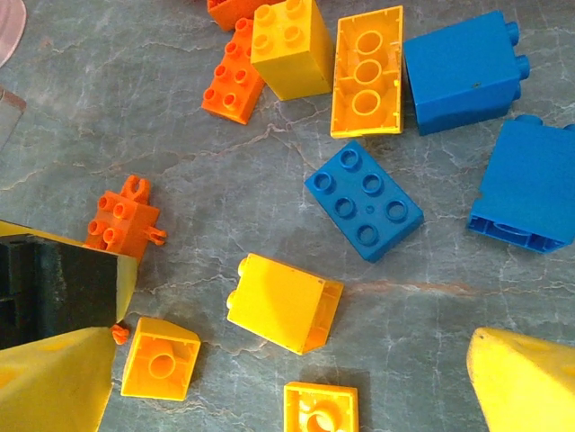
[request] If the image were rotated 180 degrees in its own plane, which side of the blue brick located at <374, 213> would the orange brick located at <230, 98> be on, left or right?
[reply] right
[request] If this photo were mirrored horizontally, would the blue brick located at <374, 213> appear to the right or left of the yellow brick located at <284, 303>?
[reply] left
